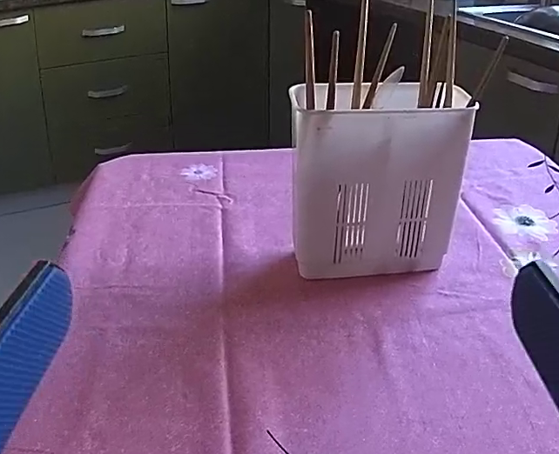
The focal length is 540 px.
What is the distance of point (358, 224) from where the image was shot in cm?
43.3

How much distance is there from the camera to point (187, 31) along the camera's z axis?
1797 millimetres

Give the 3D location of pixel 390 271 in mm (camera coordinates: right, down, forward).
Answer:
(97, 41, 467)

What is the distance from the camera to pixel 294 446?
1.051 ft

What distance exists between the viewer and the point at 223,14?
1822mm

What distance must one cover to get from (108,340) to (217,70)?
1678mm

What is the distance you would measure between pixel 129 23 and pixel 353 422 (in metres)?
1.671

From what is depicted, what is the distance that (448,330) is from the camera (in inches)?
16.02

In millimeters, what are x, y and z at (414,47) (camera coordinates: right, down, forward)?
(336, -438, 1245)

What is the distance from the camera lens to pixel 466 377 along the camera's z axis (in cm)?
36.3

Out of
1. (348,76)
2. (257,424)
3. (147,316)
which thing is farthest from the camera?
(348,76)

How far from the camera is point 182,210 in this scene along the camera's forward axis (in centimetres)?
56.2

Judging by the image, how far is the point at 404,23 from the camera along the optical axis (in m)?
1.240

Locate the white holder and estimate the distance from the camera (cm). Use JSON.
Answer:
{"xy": [382, 183], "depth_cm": 41.3}

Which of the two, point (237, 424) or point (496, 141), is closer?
point (237, 424)

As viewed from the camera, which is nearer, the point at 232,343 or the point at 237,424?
the point at 237,424

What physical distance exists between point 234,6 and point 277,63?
27.0 cm

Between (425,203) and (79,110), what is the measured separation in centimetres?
162.0
